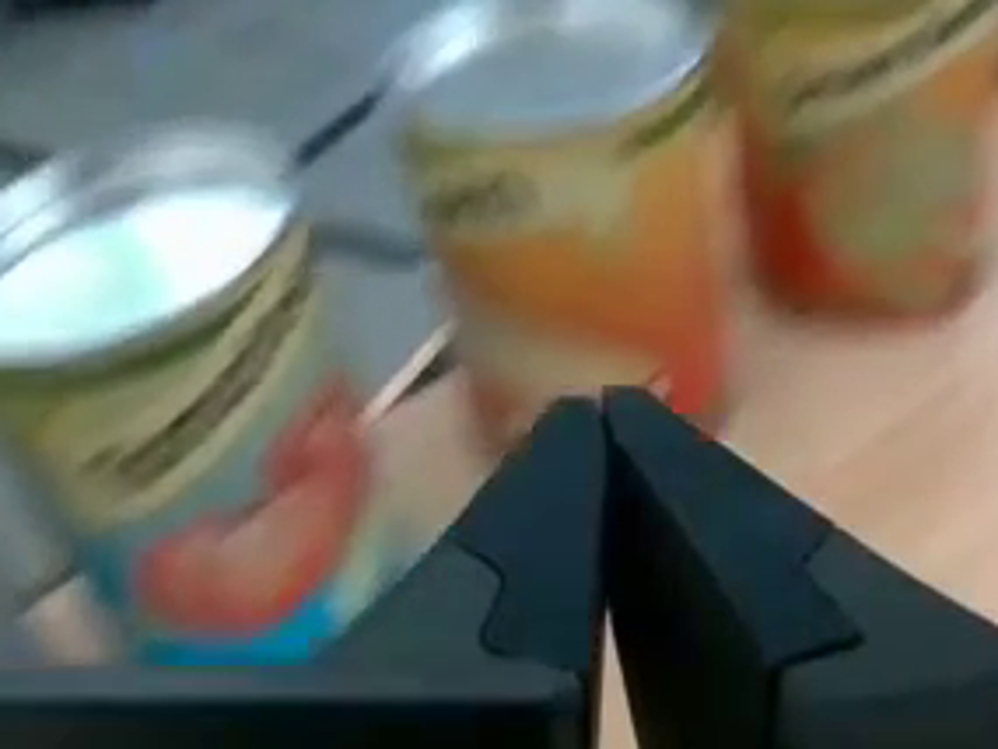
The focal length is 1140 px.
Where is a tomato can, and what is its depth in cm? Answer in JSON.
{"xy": [113, 306], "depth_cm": 18.4}
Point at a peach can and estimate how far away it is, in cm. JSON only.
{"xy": [551, 78], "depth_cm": 22.3}
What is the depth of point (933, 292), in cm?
27.8
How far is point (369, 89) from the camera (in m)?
2.75
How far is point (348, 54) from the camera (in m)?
2.95
